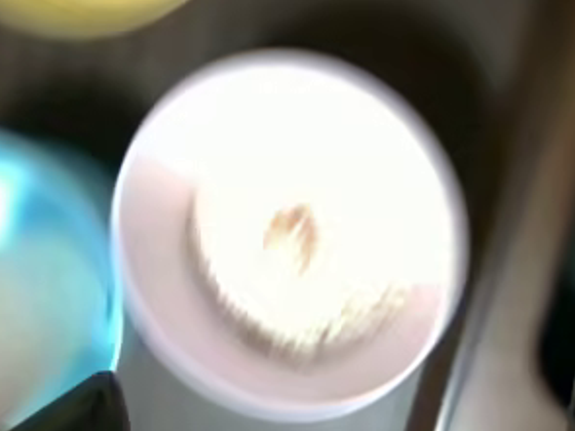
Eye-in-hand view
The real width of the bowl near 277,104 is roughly 13.8 cm.
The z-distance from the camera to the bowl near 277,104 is 23.7 cm.
